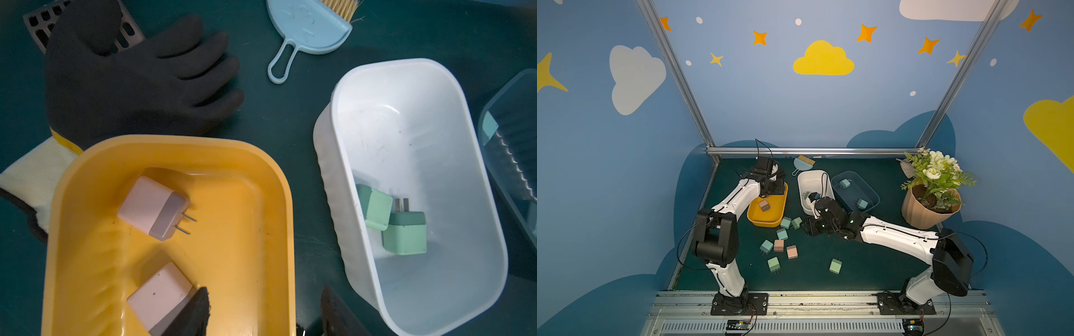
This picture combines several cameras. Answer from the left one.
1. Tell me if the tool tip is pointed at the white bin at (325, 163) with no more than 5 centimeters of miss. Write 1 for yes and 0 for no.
0
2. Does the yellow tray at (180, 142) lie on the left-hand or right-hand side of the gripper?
left
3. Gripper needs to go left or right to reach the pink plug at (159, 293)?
left
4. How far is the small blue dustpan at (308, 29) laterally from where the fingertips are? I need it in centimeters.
right: 5.4 centimeters
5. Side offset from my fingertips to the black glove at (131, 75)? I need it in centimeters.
left: 11.8 centimeters
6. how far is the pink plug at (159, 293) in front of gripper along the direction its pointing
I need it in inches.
about 1.5 inches
